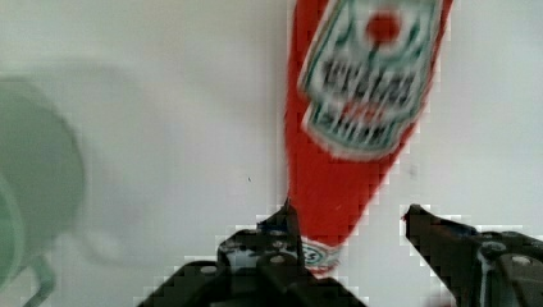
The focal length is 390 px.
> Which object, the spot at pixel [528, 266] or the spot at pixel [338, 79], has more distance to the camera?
the spot at pixel [338, 79]
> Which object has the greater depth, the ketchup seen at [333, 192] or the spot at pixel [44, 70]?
the spot at pixel [44, 70]
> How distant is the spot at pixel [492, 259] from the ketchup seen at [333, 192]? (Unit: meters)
0.099 metres
